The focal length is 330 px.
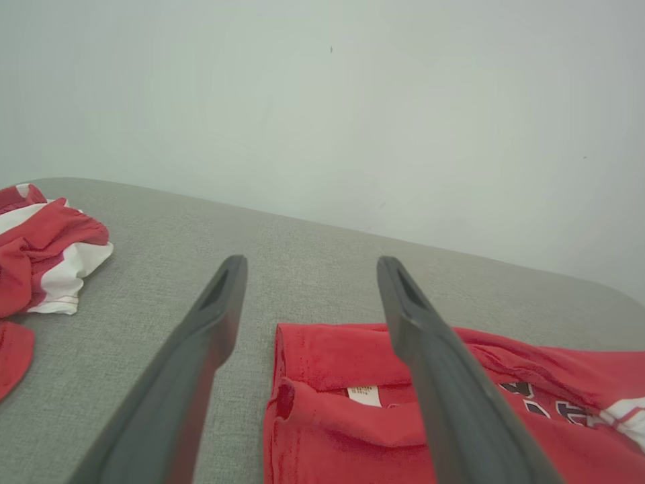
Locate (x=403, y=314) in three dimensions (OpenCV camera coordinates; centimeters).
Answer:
(2.0, 1.8, 8.1)

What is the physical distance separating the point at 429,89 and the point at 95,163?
25.29 inches

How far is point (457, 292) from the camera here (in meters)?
0.392

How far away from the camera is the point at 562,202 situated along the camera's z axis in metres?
0.729

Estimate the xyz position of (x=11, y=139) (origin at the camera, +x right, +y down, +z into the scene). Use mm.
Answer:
(-581, -194, 553)

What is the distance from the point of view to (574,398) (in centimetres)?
26.0

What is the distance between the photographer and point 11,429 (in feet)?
0.498

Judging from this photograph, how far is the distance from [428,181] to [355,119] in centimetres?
19.8

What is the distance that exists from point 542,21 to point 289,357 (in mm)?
716

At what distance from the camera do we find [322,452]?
0.181 meters

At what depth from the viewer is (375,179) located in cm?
66.5

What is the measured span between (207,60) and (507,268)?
596 millimetres

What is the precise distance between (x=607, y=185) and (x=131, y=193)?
930mm

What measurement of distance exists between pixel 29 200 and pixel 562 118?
85.8 centimetres

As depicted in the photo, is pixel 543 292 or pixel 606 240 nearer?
pixel 543 292

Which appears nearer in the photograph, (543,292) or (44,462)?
(44,462)

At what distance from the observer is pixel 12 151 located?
0.561m

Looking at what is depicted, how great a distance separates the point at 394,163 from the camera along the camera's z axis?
25.82 inches

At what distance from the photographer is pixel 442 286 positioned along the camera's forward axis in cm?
39.8

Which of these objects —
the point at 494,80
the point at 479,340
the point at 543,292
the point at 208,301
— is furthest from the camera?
the point at 494,80

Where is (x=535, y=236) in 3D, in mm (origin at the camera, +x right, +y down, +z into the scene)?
(487, -11, 760)

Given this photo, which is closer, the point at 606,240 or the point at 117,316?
the point at 117,316

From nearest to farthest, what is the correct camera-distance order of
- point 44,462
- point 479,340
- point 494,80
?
1. point 44,462
2. point 479,340
3. point 494,80
